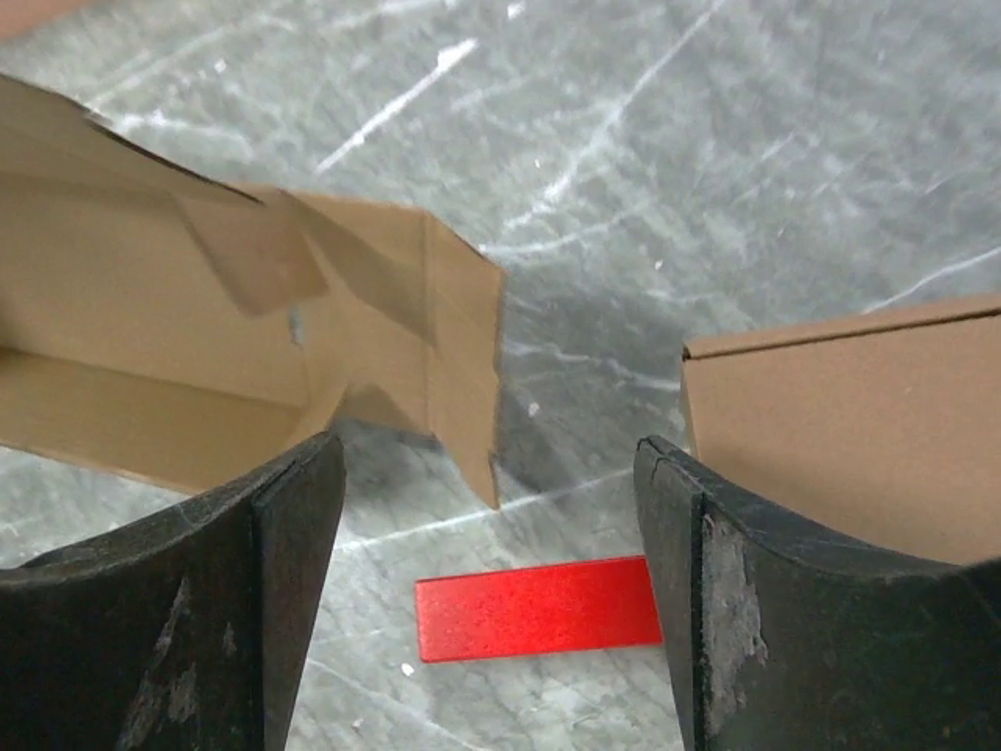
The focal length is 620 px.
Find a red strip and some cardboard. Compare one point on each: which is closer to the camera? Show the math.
Red strip: pixel (596, 603), depth ≈ 20.6 cm
Cardboard: pixel (193, 321), depth ≈ 23.6 cm
Depths: 20.6 < 23.6
Closer to the camera: red strip
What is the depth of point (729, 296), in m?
0.234
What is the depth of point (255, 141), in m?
0.313
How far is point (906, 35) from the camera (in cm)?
24.3
